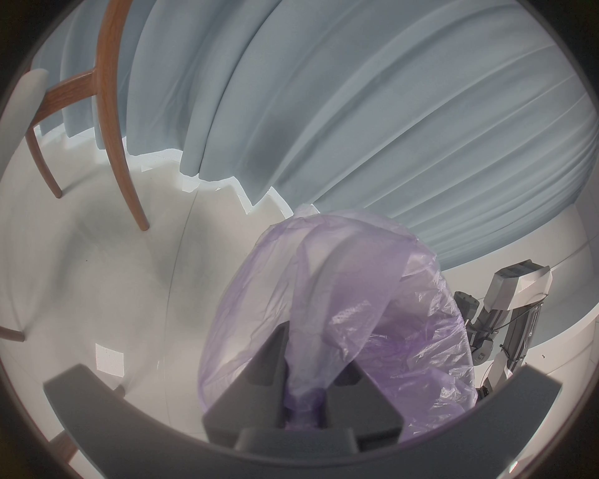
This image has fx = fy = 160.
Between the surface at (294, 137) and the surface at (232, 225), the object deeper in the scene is the surface at (232, 225).
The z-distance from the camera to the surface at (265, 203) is 62.8cm.
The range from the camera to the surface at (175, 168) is 44.0cm.
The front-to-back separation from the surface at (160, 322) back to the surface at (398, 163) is 19.0cm.
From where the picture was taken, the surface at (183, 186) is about 44.3cm away.
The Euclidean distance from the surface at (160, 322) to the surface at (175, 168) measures 47.8cm.
